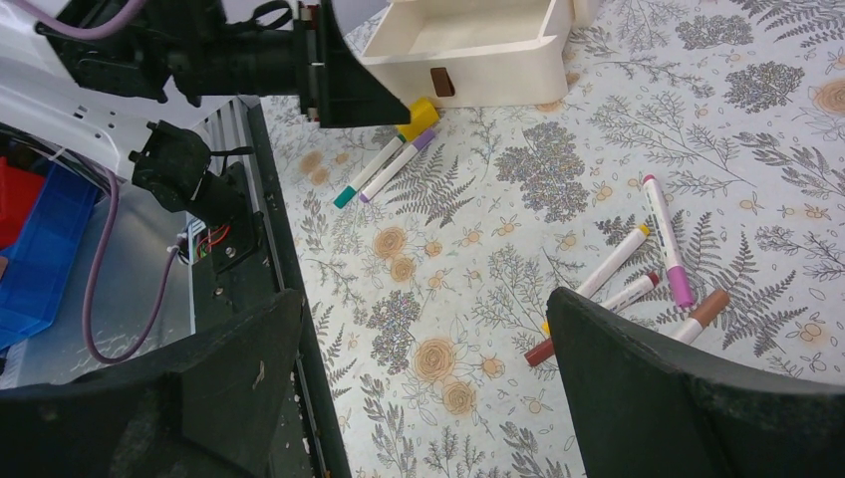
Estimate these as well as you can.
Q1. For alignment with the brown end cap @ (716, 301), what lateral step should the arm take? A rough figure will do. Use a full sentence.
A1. Compared with the fingertips, the brown end cap @ (716, 301) sits off to the side by 214 mm right.

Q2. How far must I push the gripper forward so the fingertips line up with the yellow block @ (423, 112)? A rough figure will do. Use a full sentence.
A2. Only counting the approach direction, the yellow block @ (423, 112) is forward of the fingertip plane by 383 mm.

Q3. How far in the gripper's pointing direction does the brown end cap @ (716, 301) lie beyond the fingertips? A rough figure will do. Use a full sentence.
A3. Along the tool axis, the brown end cap @ (716, 301) sits beyond the tool tip by 87 mm.

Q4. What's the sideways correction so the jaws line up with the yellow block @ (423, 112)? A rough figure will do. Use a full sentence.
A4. Relative to the jaws, the side-to-side position of the yellow block @ (423, 112) is 3 mm left.

